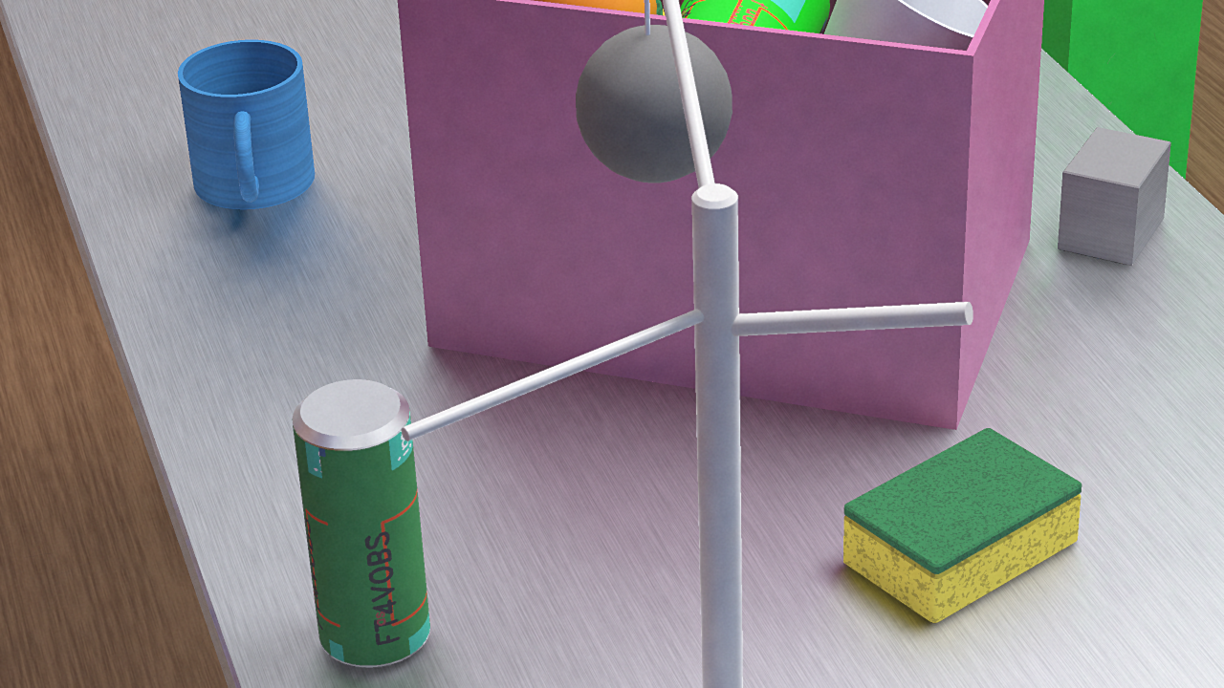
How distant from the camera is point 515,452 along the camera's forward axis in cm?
137.2

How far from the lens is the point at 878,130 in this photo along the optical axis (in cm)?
129.3

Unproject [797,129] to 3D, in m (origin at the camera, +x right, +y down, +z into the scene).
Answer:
(0.093, -0.107, 1.308)

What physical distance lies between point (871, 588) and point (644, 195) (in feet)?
0.79

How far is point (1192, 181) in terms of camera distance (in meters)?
2.85

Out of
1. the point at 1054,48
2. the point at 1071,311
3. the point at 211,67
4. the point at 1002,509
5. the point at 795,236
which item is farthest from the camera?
the point at 1054,48

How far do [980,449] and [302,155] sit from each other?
0.51 metres

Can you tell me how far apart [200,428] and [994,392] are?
0.43 meters

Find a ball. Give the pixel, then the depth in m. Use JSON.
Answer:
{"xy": [649, 104], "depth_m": 1.075}

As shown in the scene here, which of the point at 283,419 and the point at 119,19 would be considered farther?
the point at 119,19

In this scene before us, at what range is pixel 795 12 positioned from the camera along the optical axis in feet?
4.61

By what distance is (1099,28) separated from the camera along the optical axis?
8.728 ft

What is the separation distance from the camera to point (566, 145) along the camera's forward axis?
1.36m

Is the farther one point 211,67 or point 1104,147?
point 211,67

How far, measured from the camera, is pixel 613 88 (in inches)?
42.53

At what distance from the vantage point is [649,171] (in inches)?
43.05

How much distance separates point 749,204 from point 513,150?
0.13 metres

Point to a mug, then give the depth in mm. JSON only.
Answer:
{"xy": [247, 129], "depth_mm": 1542}

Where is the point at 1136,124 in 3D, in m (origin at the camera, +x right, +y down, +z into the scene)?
(0.550, -0.230, 2.741)
